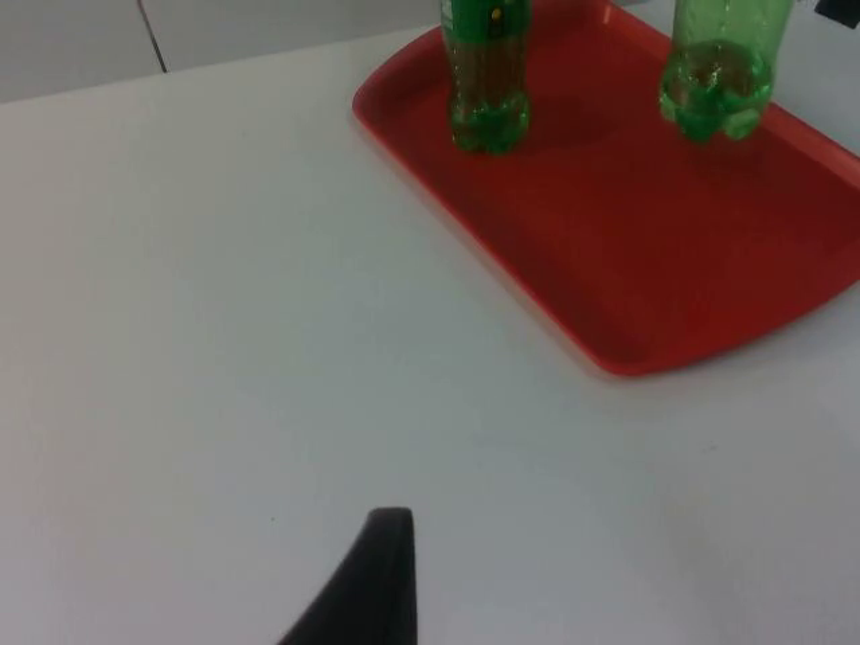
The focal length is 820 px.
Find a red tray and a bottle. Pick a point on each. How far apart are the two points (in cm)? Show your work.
Red tray: pixel (667, 247), depth: about 54.4 cm
Bottle: pixel (485, 32), depth: about 53.3 cm
Offset in the image plane: about 18.2 cm
Depth offset = 54.4 - 53.3 = 1.1 cm
Distance = sqrt(offset in the image plane^2 + depth offset^2) = sqrt(18.2^2 + 1.1^2) = 18.2 cm
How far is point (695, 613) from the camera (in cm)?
39.5
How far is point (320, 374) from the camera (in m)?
0.498
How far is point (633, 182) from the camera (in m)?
0.587
